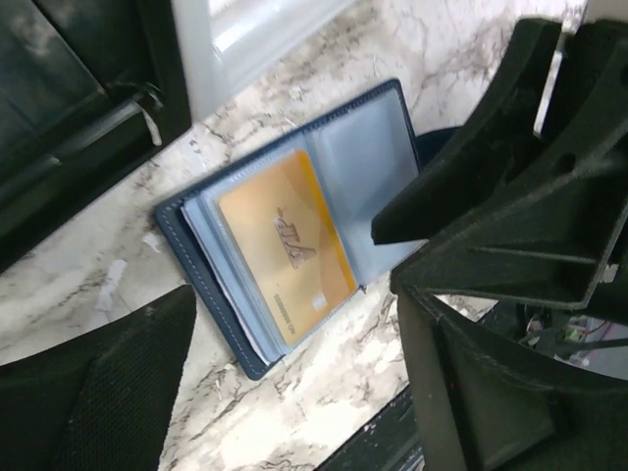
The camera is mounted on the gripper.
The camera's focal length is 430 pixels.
Side of the gripper the gold card is on (as seen in the image): left
Given the location of the gold card located at 274,208, the move that brings the card holder located at 354,142 there in camera terms is 4.1 cm to the left, 3.8 cm down and 2.6 cm back.
